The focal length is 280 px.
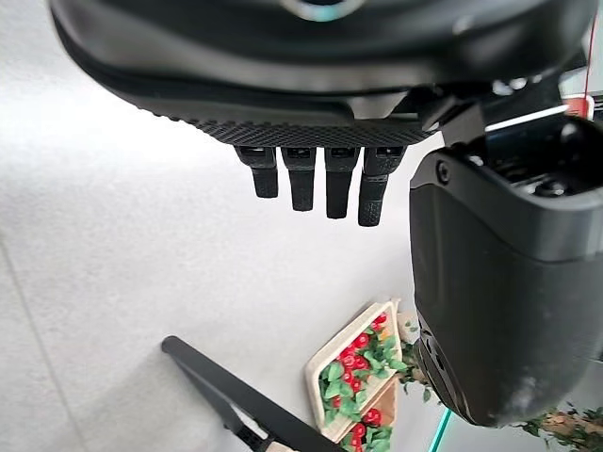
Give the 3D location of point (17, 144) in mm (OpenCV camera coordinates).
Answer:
(-374, -116, 352)

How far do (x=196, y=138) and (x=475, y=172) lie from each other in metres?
0.547

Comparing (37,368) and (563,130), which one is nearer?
(563,130)

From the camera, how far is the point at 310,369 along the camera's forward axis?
0.838 m

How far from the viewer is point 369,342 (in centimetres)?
101.0

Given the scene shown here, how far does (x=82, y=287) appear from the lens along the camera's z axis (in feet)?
1.377

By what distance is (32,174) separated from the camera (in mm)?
366

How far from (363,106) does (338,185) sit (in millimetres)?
83

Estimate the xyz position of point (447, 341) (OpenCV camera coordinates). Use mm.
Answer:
(42, 33, 91)

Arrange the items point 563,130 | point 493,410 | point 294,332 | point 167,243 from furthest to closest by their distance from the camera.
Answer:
point 294,332 → point 167,243 → point 493,410 → point 563,130

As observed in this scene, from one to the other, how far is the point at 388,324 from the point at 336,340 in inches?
10.60

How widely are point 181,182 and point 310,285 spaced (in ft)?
1.484

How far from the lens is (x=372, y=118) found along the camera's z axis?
66 millimetres

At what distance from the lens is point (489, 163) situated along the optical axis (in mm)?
63

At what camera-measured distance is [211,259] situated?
0.572 meters

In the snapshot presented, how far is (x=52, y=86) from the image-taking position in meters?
0.369

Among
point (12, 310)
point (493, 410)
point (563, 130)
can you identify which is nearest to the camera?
point (563, 130)

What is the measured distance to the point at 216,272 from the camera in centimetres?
58.4

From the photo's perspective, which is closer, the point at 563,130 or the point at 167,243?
the point at 563,130

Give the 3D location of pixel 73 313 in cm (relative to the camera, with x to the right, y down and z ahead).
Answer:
(-35.2, 11.1, 41.5)

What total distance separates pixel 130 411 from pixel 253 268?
33.1 cm

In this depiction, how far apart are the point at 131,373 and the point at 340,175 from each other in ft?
1.770

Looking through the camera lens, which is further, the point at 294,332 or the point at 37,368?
the point at 294,332
